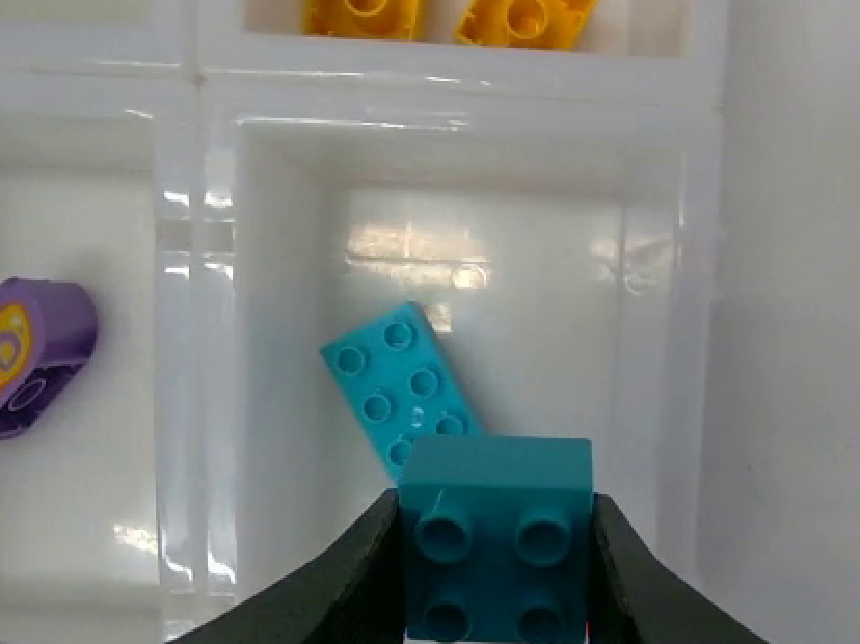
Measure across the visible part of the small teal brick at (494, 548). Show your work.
Physical size ≈ 3.5 cm
Edges: (491, 643), (498, 438)
Size in pixels = √((498 - 491)² + (643 - 438)²) = 205 px
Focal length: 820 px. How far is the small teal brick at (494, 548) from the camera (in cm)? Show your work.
Depth = focal length · physical size / size in pixels = 820 · 3.5 / 205 = 14.0 cm
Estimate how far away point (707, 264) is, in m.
0.19
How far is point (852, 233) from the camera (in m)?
0.27
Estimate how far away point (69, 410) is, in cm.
26.7
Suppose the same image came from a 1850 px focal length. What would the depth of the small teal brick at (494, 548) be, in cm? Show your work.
Depth = focal length · physical size / size in pixels = 1850 · 3.5 / 205 = 31.6 cm
